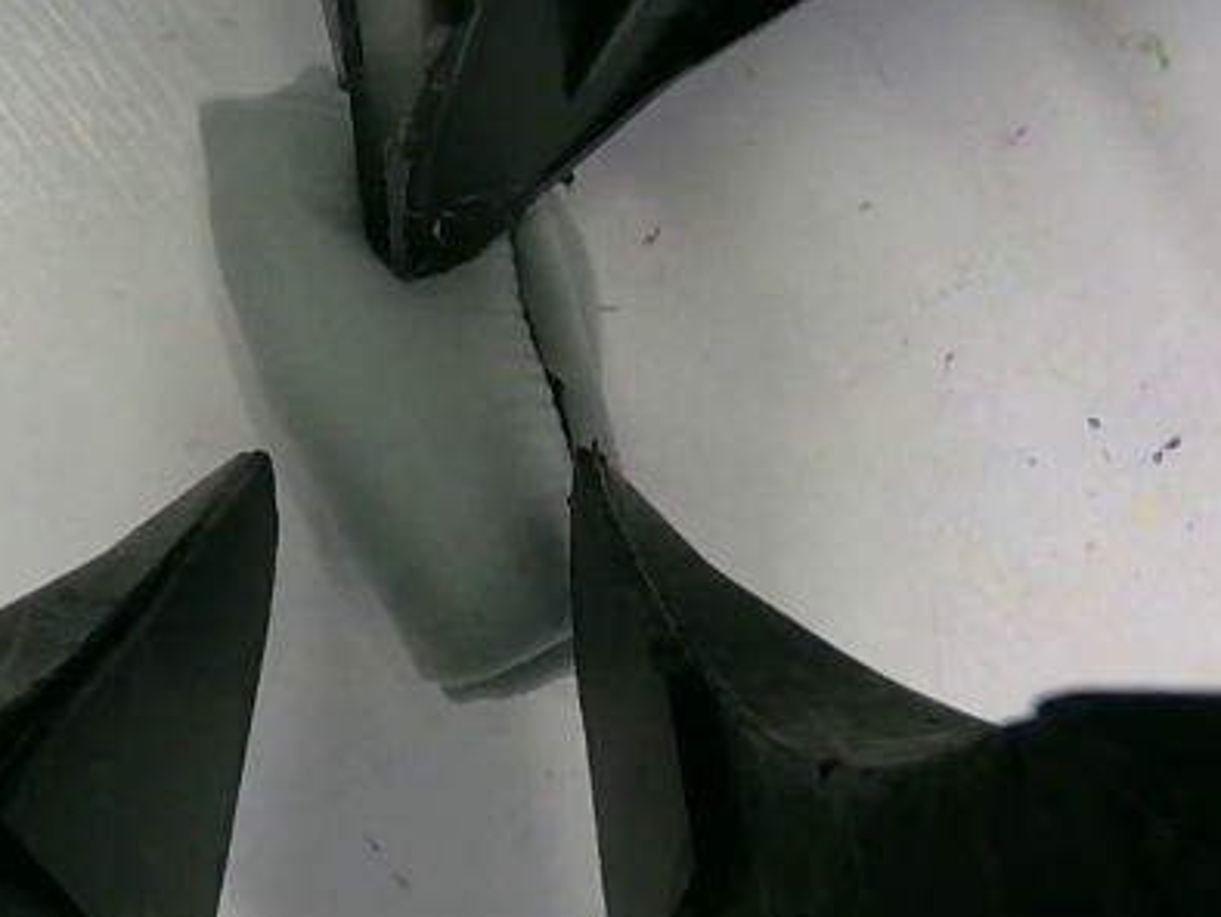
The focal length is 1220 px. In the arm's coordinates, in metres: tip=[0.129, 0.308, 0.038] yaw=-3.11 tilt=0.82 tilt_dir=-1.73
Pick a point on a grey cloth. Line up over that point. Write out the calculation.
Grey cloth: at (407, 388)
Spot straight below the gripper: (405, 470)
Gap right in the image ≈ 0.000 m
Gap up in the image ≈ 0.011 m
Image right, in the arm's axes = (cos(yaw), sin(yaw)) = (cos(-3.11), sin(-3.11)) = (-1.000, -0.032)
Image up, in the arm's axes = (-sin(yaw), cos(yaw)) = (0.032, -1.000)
Move = gap right · image right + gap up · image up = 0.000 · (-1.000, -0.032) + 0.011 · (0.032, -1.000) = (0.000, -0.011) m
Target = tip + move = (0.129, 0.308) + (0.000, -0.011) = (0.129, 0.297) m
Distance to move = √(0.000² + (-0.011)²) = 0.011 m
Lined up before moving (within 0.02 m)? 0.011 < 0.02, so yes
